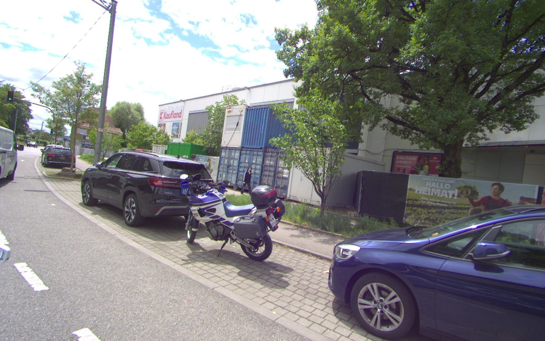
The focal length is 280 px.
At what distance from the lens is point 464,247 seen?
2.69 metres

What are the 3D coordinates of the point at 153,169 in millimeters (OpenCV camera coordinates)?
(-2607, -177, 6060)

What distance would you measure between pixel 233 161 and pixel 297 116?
37.3ft

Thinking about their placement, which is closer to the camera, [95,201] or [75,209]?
[75,209]

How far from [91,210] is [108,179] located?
1.19m

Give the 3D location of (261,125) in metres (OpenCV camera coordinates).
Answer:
(-0.75, -3.17, 17.53)

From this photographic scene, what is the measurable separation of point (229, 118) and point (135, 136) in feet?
98.6

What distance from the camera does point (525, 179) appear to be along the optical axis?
17.5m

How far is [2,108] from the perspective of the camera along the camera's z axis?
6920cm

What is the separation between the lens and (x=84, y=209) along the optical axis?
7.51 m

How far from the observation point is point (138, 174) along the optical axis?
6.14m

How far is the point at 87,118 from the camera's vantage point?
15708 mm

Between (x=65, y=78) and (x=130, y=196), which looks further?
(x=65, y=78)

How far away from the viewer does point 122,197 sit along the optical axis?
640 cm

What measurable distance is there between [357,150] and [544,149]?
36.1ft

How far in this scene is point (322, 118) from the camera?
747cm

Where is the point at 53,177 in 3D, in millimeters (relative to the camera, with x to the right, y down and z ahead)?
(-10709, -23, 13606)

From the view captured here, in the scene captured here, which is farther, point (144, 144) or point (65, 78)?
point (144, 144)

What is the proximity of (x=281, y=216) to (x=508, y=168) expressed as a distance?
2023 cm

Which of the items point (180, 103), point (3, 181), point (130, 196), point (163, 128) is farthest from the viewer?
point (163, 128)

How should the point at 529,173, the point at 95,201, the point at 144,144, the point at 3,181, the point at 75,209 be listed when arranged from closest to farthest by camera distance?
1. the point at 75,209
2. the point at 95,201
3. the point at 3,181
4. the point at 529,173
5. the point at 144,144

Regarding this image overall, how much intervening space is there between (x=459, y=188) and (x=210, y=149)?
20.2m

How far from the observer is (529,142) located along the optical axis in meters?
16.0
